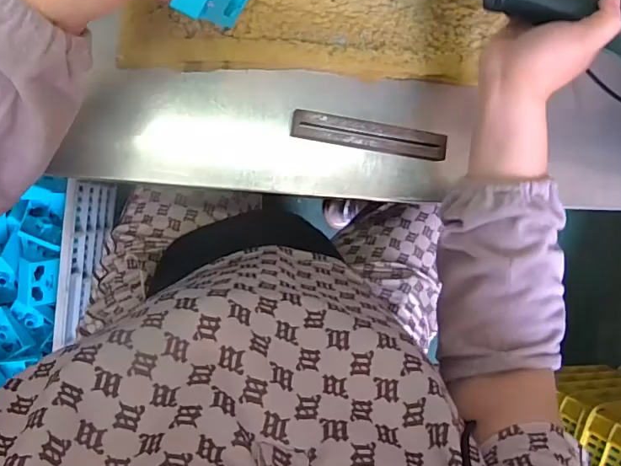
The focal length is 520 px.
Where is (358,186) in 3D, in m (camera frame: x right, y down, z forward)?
(0.042, -0.040, 0.452)

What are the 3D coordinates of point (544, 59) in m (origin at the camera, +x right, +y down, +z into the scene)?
(0.171, -0.111, 0.326)

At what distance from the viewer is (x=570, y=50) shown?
1.037 feet

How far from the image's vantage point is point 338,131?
0.430 metres

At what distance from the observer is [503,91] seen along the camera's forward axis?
0.341 metres

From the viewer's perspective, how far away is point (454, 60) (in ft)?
1.471

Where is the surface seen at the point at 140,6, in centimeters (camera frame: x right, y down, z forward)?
(-13.7, -18.8, 38.4)

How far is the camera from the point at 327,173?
17.63 inches

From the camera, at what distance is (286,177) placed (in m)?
0.442

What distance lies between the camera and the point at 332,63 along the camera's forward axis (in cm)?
42.5

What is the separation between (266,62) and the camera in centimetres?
41.7

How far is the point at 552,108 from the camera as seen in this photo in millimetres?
511

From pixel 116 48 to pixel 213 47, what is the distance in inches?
3.42
